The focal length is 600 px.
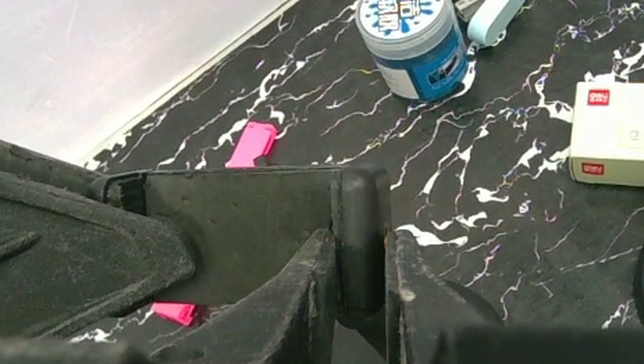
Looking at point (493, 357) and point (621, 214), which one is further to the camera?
point (621, 214)

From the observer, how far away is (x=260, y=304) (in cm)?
9.7

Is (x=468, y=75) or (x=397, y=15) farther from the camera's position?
(x=468, y=75)

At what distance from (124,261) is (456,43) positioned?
311 mm

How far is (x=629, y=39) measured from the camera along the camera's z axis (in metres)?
0.392

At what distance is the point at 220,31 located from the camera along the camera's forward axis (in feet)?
1.840

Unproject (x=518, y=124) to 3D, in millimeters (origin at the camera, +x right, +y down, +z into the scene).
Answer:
(133, -39, 396)

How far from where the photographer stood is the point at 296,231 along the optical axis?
15.6 cm

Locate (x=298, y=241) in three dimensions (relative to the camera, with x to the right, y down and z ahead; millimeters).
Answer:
(-6, 15, 156)

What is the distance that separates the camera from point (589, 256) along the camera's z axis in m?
0.338

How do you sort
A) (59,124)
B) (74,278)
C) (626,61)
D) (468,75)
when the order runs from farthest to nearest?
(59,124)
(468,75)
(626,61)
(74,278)

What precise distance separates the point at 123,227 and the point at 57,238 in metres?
0.014

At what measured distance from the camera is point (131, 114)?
558 millimetres

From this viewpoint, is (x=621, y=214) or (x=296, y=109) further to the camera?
(x=296, y=109)

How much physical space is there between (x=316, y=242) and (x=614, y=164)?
0.843 ft

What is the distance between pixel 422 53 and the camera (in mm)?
388

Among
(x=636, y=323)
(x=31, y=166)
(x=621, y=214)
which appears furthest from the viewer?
(x=621, y=214)

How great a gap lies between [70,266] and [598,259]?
0.950ft

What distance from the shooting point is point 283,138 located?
47.4 centimetres

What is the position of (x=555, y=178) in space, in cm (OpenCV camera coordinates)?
(14.8, -0.2, 36.8)

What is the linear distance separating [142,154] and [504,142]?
0.302 meters

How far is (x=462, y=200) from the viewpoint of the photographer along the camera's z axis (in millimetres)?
387

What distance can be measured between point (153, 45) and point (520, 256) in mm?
388
